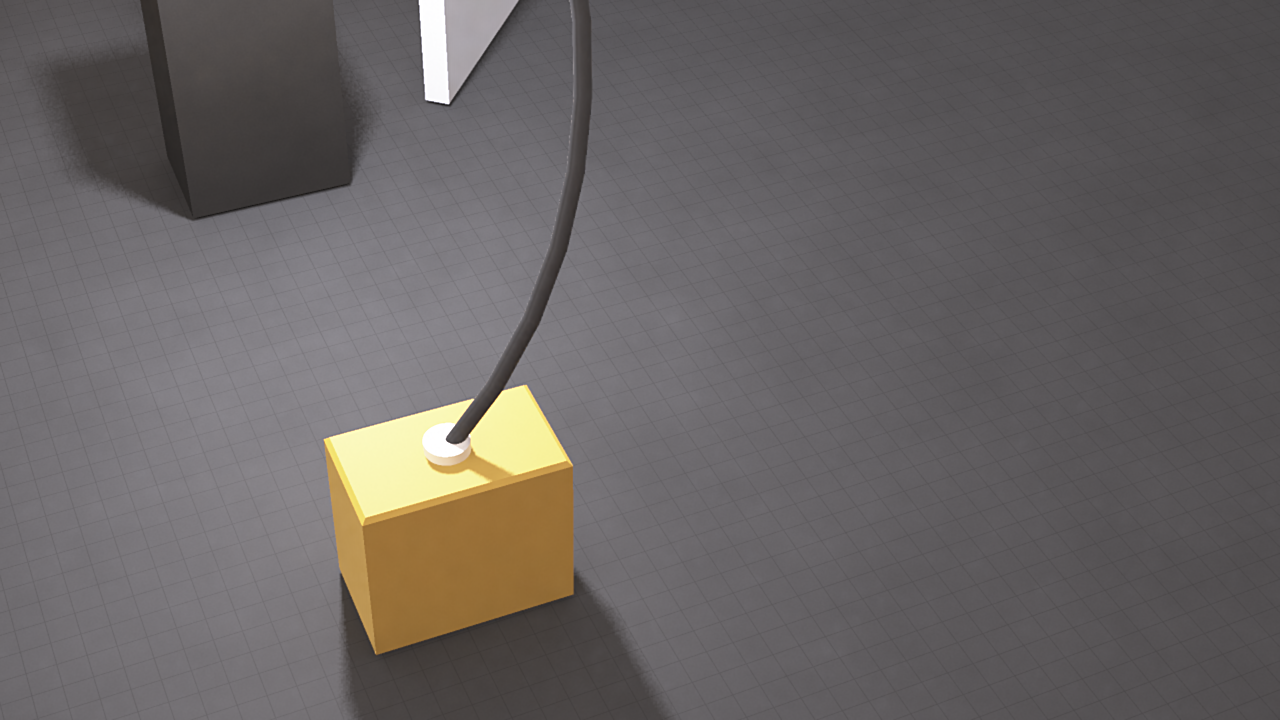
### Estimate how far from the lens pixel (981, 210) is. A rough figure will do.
The camera is 101 cm from pixel (981, 210).

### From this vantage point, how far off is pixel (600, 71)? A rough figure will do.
Close to 110 cm.

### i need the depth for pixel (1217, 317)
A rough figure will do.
It's roughly 95 cm from the lens.

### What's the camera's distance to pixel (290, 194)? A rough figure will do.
Close to 100 cm.

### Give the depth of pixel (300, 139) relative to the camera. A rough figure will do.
About 98 cm.

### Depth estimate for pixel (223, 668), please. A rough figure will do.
It's about 76 cm away.

